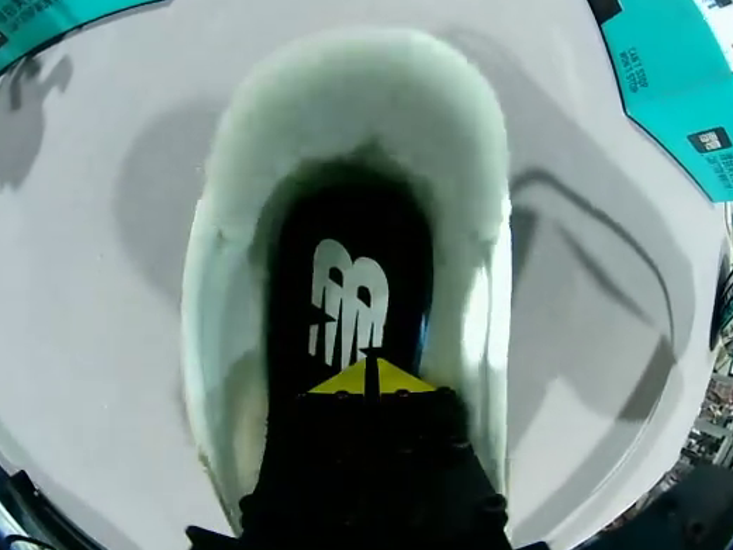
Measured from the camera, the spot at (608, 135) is 16.7 cm away.
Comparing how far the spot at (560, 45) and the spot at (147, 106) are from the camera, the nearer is the spot at (147, 106).
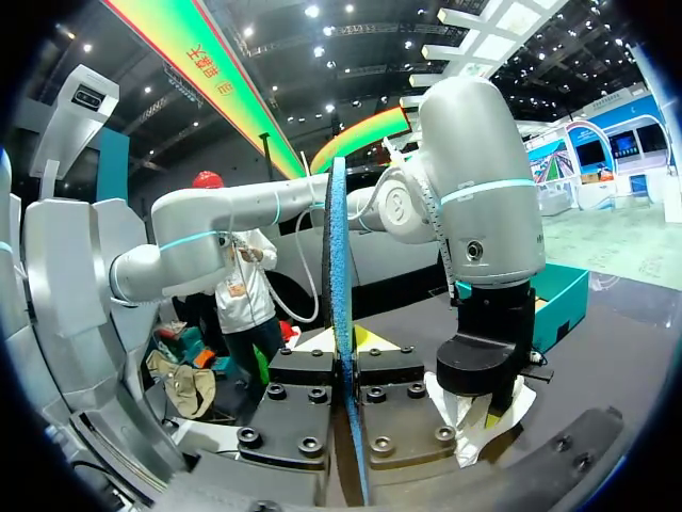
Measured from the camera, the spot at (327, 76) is 504.3 cm away.
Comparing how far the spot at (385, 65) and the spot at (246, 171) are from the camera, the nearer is the spot at (385, 65).
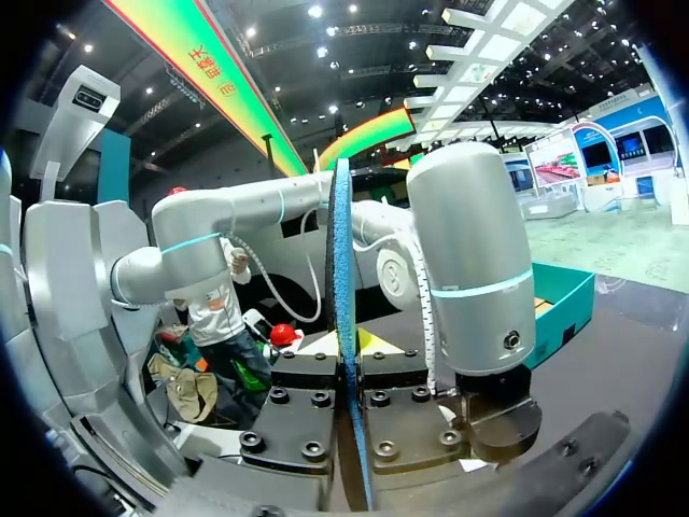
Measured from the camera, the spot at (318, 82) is 512.6 cm away.
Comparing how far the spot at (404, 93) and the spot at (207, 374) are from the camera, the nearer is the spot at (207, 374).
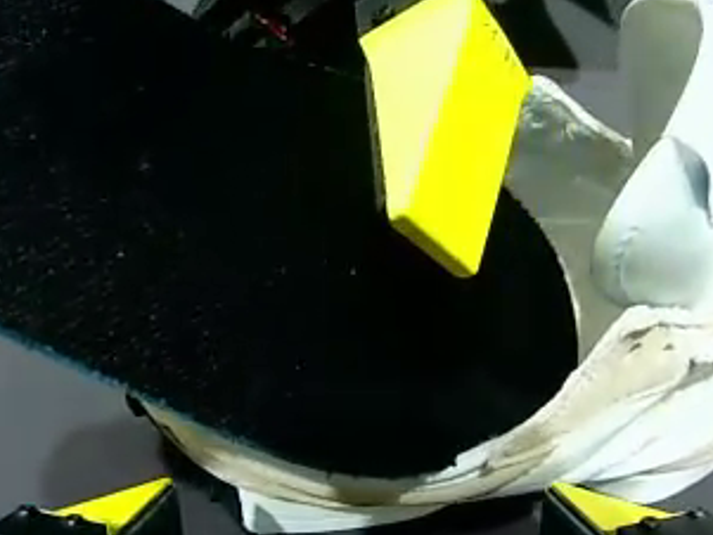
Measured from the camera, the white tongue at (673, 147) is 7.5 cm away.
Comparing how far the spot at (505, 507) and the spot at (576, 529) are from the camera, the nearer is the spot at (576, 529).
